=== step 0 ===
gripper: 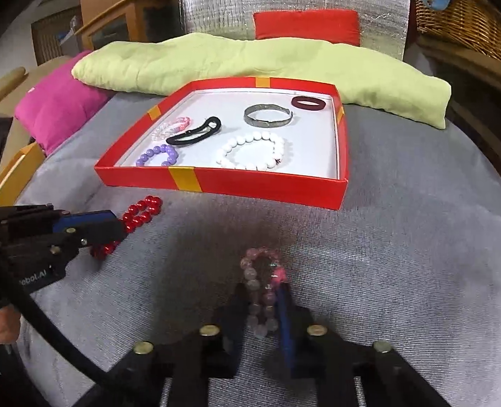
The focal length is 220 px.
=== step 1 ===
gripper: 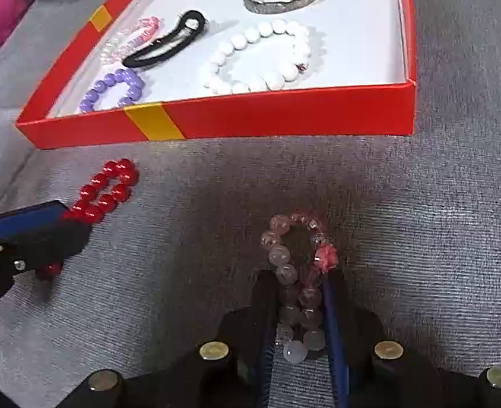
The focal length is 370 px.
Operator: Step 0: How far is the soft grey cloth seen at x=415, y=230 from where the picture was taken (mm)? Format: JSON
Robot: {"estimate_mm": 144}
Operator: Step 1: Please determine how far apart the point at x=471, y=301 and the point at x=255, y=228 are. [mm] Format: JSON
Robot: {"estimate_mm": 89}
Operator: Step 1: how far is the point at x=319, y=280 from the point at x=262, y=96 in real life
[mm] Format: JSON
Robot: {"estimate_mm": 80}
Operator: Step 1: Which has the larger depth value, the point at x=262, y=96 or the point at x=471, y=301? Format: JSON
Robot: {"estimate": "point at x=262, y=96"}
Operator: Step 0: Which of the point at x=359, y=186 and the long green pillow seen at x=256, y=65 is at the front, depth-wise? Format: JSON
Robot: {"estimate": "point at x=359, y=186"}
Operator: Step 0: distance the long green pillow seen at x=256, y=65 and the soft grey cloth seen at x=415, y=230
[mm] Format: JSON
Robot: {"estimate_mm": 364}
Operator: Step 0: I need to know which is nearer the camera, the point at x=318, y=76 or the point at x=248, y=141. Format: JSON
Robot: {"estimate": "point at x=248, y=141"}
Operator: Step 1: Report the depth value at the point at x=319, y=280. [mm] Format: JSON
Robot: {"estimate_mm": 119}
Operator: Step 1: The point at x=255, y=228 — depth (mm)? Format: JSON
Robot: {"estimate_mm": 149}
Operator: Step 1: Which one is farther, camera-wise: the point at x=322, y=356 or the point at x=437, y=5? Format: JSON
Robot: {"estimate": "point at x=437, y=5"}
